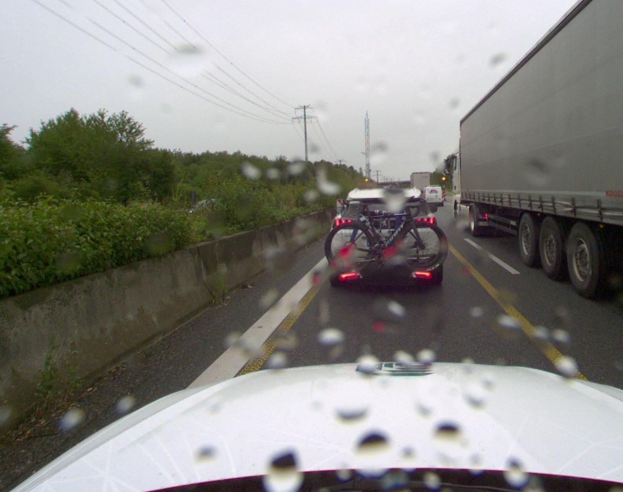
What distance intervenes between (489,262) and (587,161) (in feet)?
13.3

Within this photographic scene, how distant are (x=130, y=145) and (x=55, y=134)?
891cm

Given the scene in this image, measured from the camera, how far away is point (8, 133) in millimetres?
40565

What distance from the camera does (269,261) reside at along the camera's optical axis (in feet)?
31.3

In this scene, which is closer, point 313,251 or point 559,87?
point 559,87

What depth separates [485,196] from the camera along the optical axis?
11792mm

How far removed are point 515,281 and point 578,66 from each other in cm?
341

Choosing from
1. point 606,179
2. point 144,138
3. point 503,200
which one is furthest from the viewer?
point 144,138

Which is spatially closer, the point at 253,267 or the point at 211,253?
the point at 211,253

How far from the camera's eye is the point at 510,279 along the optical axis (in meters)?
7.33

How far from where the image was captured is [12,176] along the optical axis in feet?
132

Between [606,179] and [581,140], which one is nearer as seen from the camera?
[606,179]

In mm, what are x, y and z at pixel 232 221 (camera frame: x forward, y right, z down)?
(9370, -1442, -502)

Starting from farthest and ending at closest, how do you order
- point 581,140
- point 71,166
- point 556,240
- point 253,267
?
point 71,166 → point 253,267 → point 556,240 → point 581,140

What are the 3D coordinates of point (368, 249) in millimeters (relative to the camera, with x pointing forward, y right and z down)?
(6252, 810, 43)

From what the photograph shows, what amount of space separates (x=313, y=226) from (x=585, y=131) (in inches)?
369

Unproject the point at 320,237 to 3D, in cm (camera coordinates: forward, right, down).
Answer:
(1495, 41, -31)

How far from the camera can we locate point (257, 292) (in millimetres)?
7387

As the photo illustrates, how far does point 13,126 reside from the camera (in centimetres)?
4117

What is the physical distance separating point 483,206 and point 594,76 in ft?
28.8

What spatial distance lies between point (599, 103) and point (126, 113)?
4413 cm

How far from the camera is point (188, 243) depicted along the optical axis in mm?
6500

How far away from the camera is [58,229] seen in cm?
410
